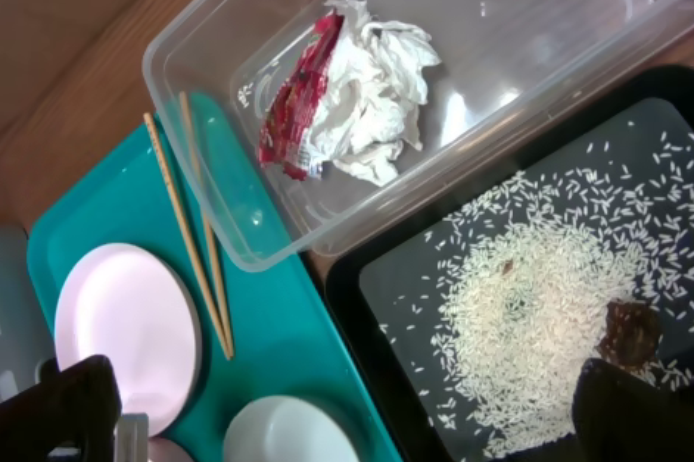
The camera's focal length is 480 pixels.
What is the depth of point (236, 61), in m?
0.400
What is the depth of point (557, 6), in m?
0.323
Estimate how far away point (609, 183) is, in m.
0.309
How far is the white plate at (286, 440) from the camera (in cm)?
37.4
